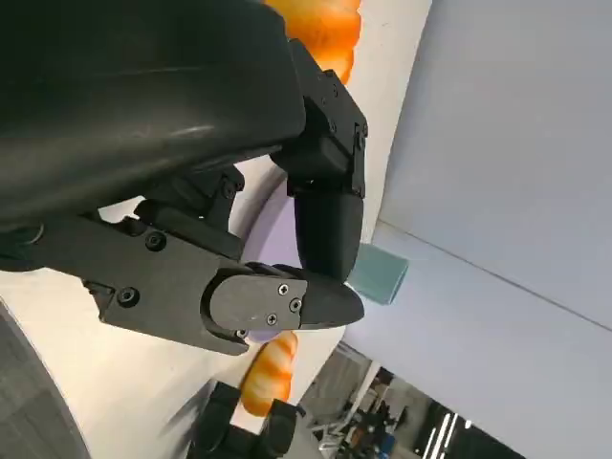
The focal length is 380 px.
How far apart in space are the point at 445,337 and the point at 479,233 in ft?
0.760

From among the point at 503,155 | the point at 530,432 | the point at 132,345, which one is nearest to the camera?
the point at 132,345

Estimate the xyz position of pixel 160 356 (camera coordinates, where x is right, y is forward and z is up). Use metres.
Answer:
(-0.107, 0.265, -0.089)

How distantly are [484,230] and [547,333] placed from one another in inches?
7.59

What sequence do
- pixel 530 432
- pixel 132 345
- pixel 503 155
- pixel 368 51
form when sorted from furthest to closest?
pixel 530 432, pixel 503 155, pixel 368 51, pixel 132 345

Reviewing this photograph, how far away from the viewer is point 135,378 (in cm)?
25.1

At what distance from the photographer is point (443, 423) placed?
3273 mm

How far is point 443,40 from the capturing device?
47.7 centimetres

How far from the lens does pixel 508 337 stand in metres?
0.622

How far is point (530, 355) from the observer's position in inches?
24.17

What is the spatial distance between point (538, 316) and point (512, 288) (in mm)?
60

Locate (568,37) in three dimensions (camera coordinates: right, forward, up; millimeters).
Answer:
(281, 406, 212)

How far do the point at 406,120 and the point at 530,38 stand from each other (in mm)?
178

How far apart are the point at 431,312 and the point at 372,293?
0.196 metres

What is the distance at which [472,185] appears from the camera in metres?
0.543

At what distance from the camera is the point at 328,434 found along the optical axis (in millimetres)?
2207

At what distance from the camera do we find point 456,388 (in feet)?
2.422

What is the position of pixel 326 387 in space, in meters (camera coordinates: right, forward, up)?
(0.118, 2.884, -1.208)

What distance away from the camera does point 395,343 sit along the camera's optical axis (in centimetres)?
77.9

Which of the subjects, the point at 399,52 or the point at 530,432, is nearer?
the point at 399,52

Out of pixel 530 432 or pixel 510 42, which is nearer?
pixel 510 42

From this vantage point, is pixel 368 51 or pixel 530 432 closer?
pixel 368 51

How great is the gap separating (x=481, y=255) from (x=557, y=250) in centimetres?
10.2
